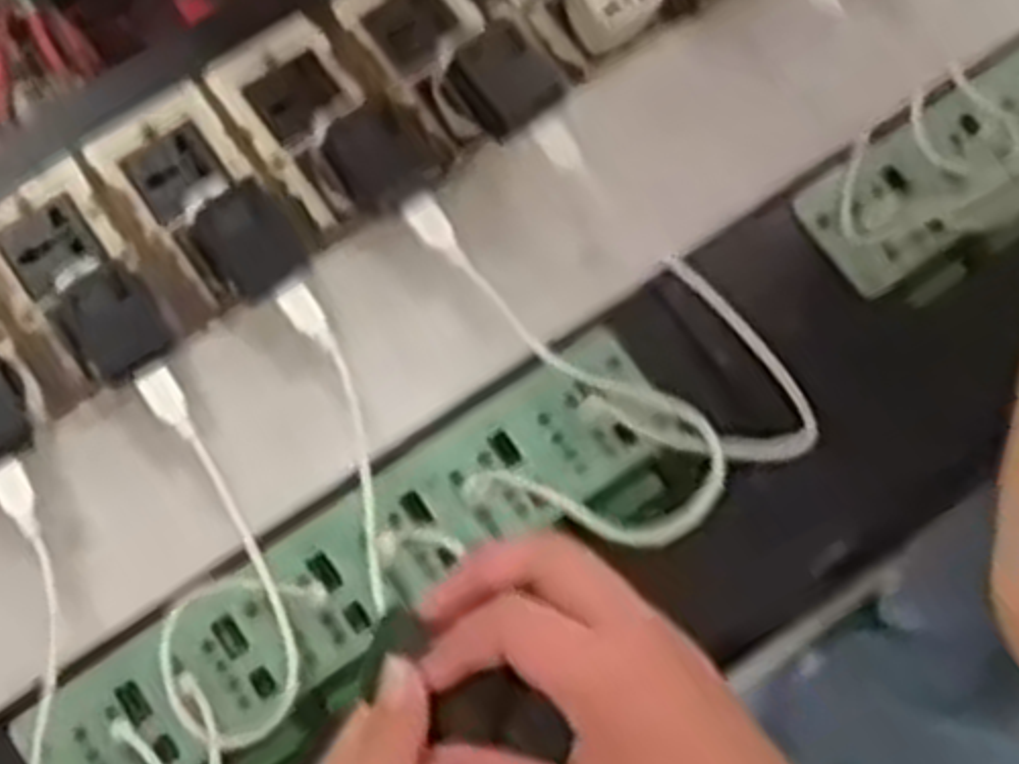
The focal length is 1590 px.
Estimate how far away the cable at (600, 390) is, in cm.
68.9
